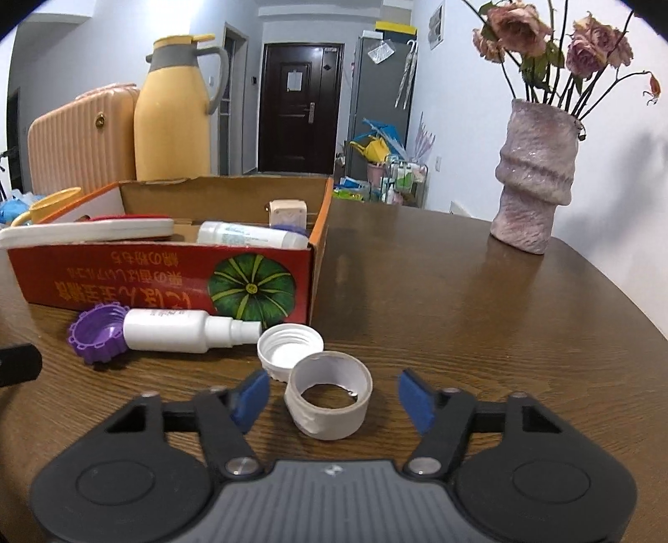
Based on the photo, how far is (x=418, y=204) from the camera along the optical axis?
6.301 ft

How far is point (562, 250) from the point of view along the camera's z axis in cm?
47.3

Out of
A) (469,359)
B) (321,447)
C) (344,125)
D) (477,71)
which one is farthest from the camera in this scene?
(344,125)

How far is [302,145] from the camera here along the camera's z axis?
4.143 m

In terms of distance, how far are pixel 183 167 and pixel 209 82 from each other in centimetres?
294.8

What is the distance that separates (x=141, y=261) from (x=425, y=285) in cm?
25.0

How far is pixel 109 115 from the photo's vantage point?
34.2 centimetres

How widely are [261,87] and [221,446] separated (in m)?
4.925

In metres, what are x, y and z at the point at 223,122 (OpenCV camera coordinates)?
(-1.346, -2.156, 3.110)

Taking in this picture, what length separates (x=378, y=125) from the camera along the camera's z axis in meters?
2.320

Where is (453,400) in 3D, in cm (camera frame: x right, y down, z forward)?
(3.6, 3.0, 8.6)

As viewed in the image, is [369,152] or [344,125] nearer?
[369,152]

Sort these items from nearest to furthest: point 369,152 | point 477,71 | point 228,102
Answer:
1. point 477,71
2. point 369,152
3. point 228,102

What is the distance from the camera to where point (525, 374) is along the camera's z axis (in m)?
0.199

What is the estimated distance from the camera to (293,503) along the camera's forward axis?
4.5 cm

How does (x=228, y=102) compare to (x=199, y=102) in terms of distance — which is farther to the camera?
(x=228, y=102)

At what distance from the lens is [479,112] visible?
1032mm

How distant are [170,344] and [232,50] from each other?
4228 mm

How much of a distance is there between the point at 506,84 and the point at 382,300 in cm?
107.6

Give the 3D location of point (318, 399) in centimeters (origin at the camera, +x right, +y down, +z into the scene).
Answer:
(-0.9, 5.4, 16.8)

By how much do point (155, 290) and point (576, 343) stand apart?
0.366 m

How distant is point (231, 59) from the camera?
288.0 centimetres

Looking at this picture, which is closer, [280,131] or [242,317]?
[242,317]
